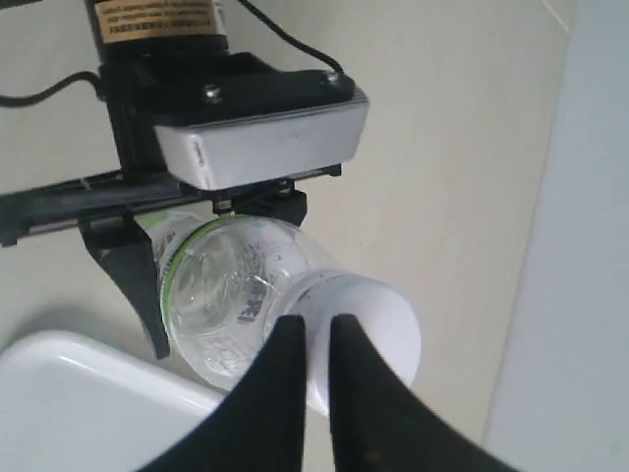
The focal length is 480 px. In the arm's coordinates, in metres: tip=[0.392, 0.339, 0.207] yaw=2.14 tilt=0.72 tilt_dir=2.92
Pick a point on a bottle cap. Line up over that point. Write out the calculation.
Bottle cap: at (379, 324)
Where the gripper would land: (118, 303)
Error right in the image: about 0.012 m
Error up in the image: about 0.007 m (measured parallel to the ground, though from here the point appears below the landing spot)
Image right, in the arm's axes = (cos(yaw), sin(yaw)) = (cos(2.14), sin(2.14)) = (-0.539, 0.842)
Image up, in the arm's axes = (-sin(yaw), cos(yaw)) = (-0.842, -0.539)
Move = error right * image right + error up * image up = 0.012 * (-0.539, 0.842) + 0.007 * (-0.842, -0.539) = (-0.012, 0.006) m
Target = tip + move = (0.392, 0.339) + (-0.012, 0.006) = (0.380, 0.345) m
Length of the move = sqrt((-0.012)^2 + 0.006^2) = 0.013 m
Lined up to begin with (within 0.02 m)? 0.013 < 0.02, so yes
